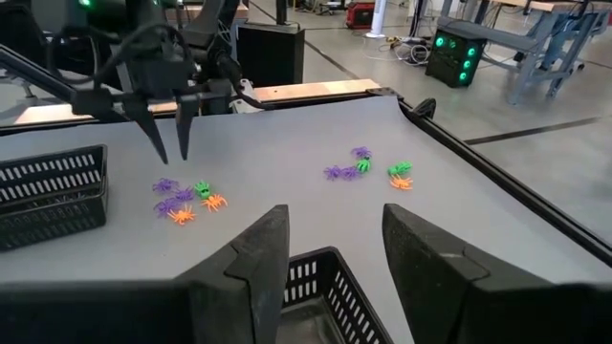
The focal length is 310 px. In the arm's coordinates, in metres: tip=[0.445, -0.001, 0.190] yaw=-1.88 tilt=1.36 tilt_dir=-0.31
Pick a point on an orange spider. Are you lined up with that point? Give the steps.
Orange spider: pixel (213, 202)
Spot straight below the gripper: below the picture
Gap right in the picture ≈ -0.122 m
Gap up in the picture ≈ 0.211 m
Picture right, in the arm's axes = (cos(yaw), sin(yaw)) = (cos(-1.88), sin(-1.88)) = (-0.304, -0.953)
Picture up, in the arm's axes = (-sin(yaw), cos(yaw)) = (0.953, -0.304)
Move = gap right × picture right + gap up × picture up = -0.122 × (-0.304, -0.953) + 0.211 × (0.953, -0.304) = (0.238, 0.052) m
New position = tip + move = (0.445, -0.001) + (0.238, 0.052) = (0.683, 0.051) m
Length of the move = √(0.238² + 0.052²) = 0.244 m
Lined up (within 0.02 m)? 0.244 ≥ 0.02, so no
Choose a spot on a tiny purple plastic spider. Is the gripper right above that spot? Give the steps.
Tiny purple plastic spider: pixel (332, 172)
Spot straight below the gripper: below the picture
Gap right in the picture ≈ 0.023 m
Gap up in the picture ≈ 0.274 m
Picture right, in the arm's axes = (cos(yaw), sin(yaw)) = (cos(-1.88), sin(-1.88)) = (-0.304, -0.953)
Picture up, in the arm's axes = (-sin(yaw), cos(yaw)) = (0.953, -0.304)
Move = gap right × picture right + gap up × picture up = 0.023 × (-0.304, -0.953) + 0.274 × (0.953, -0.304) = (0.254, -0.105) m
New position = tip + move = (0.445, -0.001) + (0.254, -0.105) = (0.699, -0.106) m
Length of the move = √(0.254² + (-0.105)²) = 0.275 m
Lined up (within 0.02 m)? 0.275 ≥ 0.02, so no
